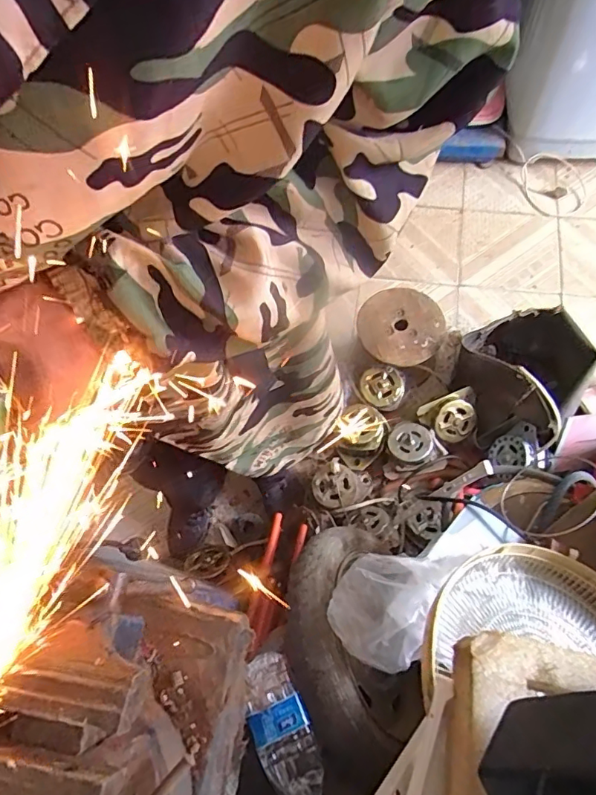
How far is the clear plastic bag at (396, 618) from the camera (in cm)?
80.4
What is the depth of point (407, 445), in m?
1.246
